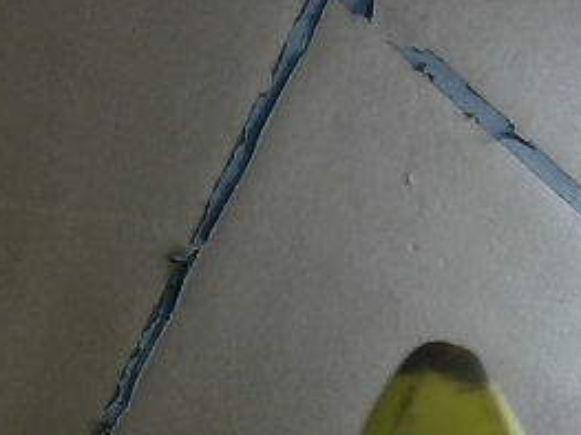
Work out how far the surface at (272, 204) is from the camera's viewpoint.
a: 0.36m
b: 0.18m
c: 0.12m
d: 0.25m
Answer: a
Please verify whether the lens is less than 0.8m from the surface at (228, 56).
a: No
b: Yes
Answer: b
Quick one: the surface at (168, 332) nearer the lens than the surface at (405, 173)?
a: Yes
b: No
Answer: a
Find the depth of the surface at (184, 149).
a: 0.17m
b: 0.33m
Answer: b
Which is the more faraway one, the surface at (396, 54) or the surface at (80, 299)?
a: the surface at (396, 54)
b: the surface at (80, 299)
Answer: a
From the surface at (228, 56), how far is the surface at (405, 173)?
a: 0.07m
b: 0.10m
Answer: b
Give the 3D distance separating the surface at (272, 204) and the surface at (396, 54).
a: 0.08m
b: 0.04m
Answer: a
